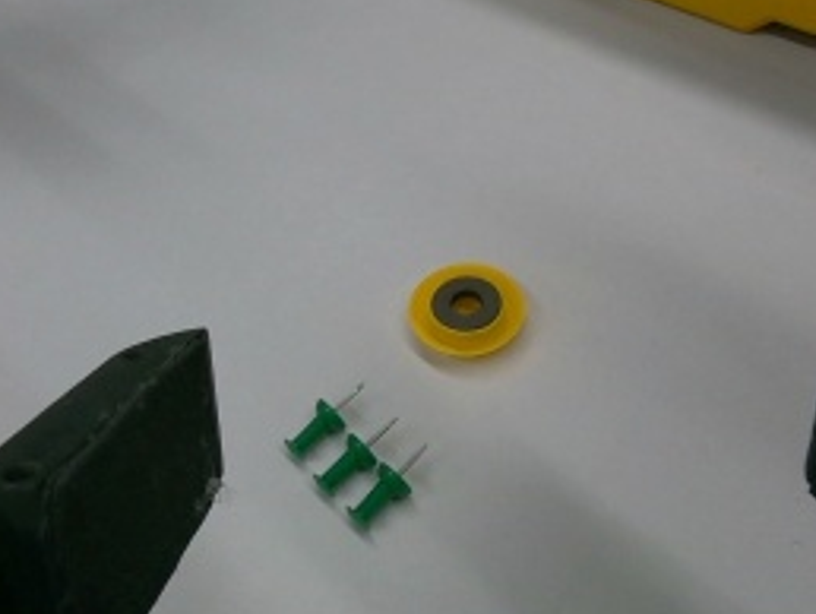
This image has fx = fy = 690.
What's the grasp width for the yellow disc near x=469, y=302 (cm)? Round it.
approx. 3 centimetres
